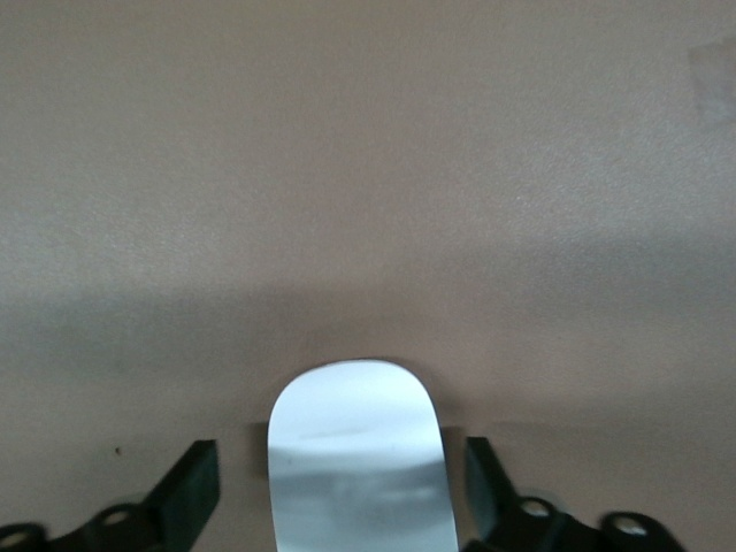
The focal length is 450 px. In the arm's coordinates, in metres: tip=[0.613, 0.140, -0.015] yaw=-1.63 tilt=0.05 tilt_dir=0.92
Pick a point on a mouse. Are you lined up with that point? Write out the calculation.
Mouse: at (359, 461)
Spot straight below the gripper: (343, 449)
Gap right in the picture ~ 0.006 m
Gap up in the picture ~ 0.001 m
Picture right, in the arm's axes = (cos(yaw), sin(yaw)) = (cos(-1.63), sin(-1.63)) = (-0.059, -0.998)
Picture up, in the arm's axes = (-sin(yaw), cos(yaw)) = (0.998, -0.059)
Move = gap right * picture right + gap up * picture up = 0.006 * (-0.059, -0.998) + 0.001 * (0.998, -0.059) = (0.001, -0.006) m
Target = tip + move = (0.613, 0.140) + (0.001, -0.006) = (0.614, 0.134) m
Length of the move = sqrt(0.001**2 + (-0.006)**2) = 0.006 m
Lined up (within 0.02 m)? 0.006 < 0.02, so yes
